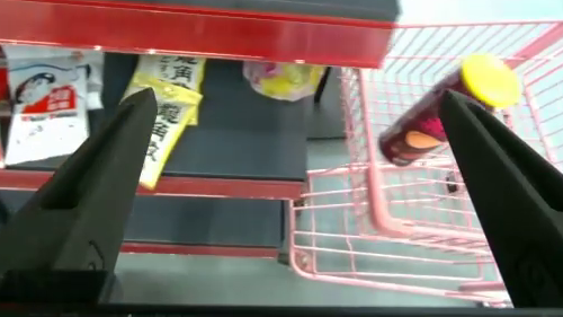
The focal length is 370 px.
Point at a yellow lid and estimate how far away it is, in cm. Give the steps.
Location: (490, 79)
Endpoints: (467, 57), (512, 103)
Apparent size = √((512 - 467)² + (103 - 57)²) = 64 px
Physical size ≈ 6.7 cm
Depth = focal length · physical size / apparent size = 370 · 6.7 / 64 = 38.7 cm
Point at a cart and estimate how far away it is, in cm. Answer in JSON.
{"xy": [408, 230], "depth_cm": 42.0}
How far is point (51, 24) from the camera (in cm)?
27.1
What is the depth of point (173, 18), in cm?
27.0
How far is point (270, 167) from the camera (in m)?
0.656
